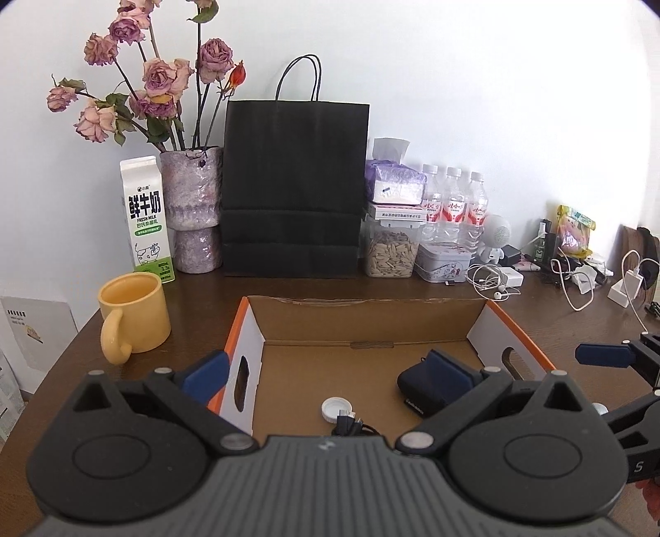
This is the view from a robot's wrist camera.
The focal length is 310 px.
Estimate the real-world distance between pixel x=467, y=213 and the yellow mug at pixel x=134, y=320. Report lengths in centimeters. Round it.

67 cm

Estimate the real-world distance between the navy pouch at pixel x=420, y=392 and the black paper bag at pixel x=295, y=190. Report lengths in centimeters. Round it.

39 cm

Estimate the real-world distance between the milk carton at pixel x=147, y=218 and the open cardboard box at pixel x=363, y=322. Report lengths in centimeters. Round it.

40 cm

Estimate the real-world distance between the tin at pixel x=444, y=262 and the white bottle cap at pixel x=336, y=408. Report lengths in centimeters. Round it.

40 cm

